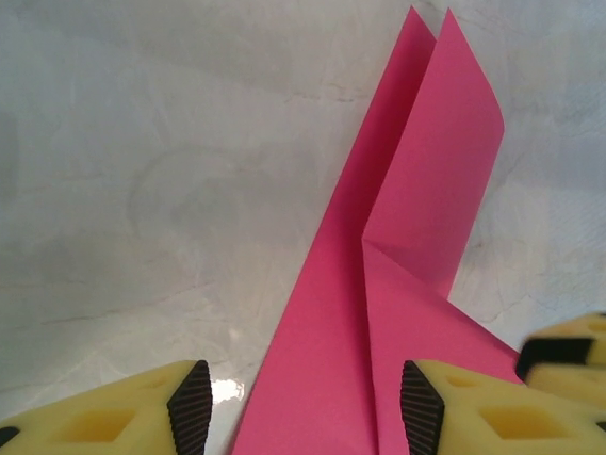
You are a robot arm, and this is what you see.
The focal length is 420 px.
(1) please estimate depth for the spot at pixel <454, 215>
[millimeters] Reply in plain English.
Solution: The spot at pixel <454, 215> appears at a camera distance of 205 mm.
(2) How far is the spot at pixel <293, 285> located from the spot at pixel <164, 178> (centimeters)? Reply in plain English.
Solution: Taking depth into account, the spot at pixel <293, 285> and the spot at pixel <164, 178> are 5.8 cm apart.
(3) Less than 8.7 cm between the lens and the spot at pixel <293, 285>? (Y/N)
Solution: N.
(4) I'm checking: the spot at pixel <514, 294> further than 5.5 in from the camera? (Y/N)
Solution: Y.
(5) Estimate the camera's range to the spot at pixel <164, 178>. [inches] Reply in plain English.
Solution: The spot at pixel <164, 178> appears at a camera distance of 4.4 in.
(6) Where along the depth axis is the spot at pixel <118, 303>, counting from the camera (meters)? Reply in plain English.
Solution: The range from the camera to the spot at pixel <118, 303> is 0.108 m.
